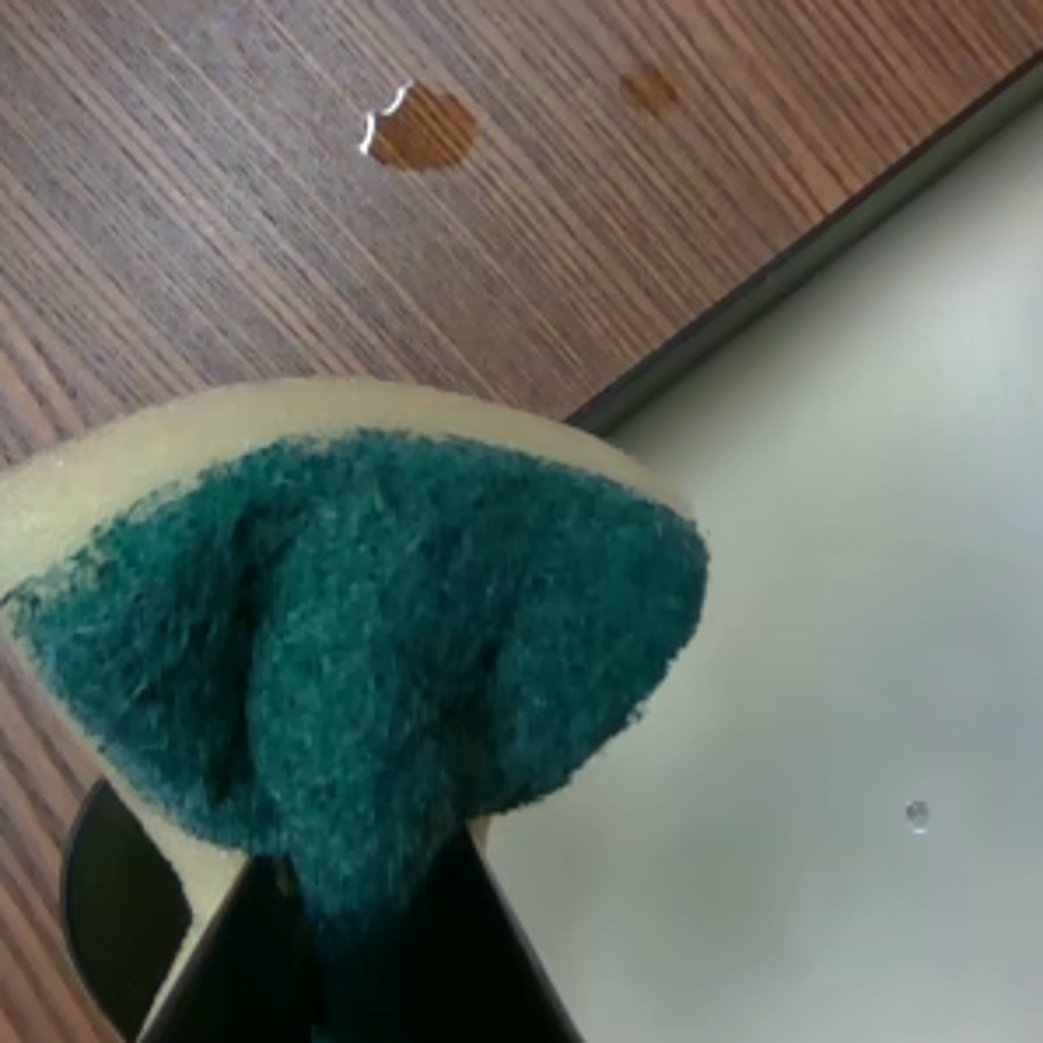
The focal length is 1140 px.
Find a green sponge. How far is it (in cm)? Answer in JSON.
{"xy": [351, 638], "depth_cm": 8.0}
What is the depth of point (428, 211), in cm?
20.6
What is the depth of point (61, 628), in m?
0.078
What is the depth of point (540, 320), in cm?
20.4
